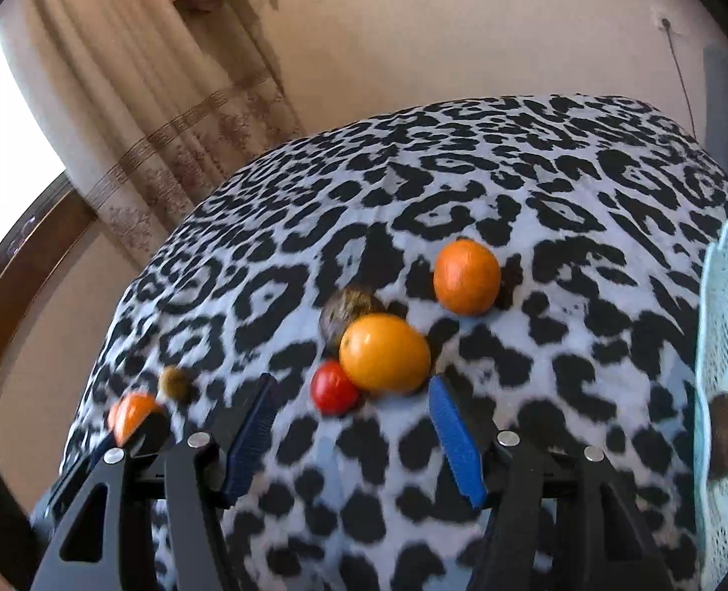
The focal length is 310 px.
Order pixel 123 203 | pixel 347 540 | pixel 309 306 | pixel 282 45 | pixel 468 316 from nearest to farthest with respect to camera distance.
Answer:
pixel 347 540 < pixel 468 316 < pixel 309 306 < pixel 123 203 < pixel 282 45

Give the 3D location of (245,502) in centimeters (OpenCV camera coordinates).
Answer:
(-6.7, 11.9, 13.7)

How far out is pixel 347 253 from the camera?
226 millimetres

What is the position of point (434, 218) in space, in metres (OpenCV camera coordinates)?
(0.051, -0.056, 0.213)

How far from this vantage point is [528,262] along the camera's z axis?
0.547ft

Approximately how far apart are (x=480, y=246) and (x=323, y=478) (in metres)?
0.14

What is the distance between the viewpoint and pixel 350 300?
6.82 inches

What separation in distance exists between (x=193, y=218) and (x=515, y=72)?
102.3 centimetres

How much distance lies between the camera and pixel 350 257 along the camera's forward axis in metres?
0.22

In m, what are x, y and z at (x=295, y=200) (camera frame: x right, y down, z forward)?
(-0.073, -0.101, 0.311)

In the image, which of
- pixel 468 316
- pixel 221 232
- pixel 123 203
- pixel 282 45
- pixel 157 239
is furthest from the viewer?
pixel 282 45

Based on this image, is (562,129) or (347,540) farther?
(562,129)

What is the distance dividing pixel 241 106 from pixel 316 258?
0.90 metres

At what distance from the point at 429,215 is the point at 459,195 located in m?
0.03

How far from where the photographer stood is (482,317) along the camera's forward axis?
0.527 ft

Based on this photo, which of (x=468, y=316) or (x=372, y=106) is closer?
(x=468, y=316)

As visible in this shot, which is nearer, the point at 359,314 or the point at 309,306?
the point at 359,314

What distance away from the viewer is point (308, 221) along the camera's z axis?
10.61 inches

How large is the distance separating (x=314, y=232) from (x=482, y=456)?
0.727 feet

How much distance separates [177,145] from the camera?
0.59 m

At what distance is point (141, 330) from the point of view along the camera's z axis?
273 mm

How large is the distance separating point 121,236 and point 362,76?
934 mm

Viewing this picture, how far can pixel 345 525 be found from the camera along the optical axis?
0.381 ft
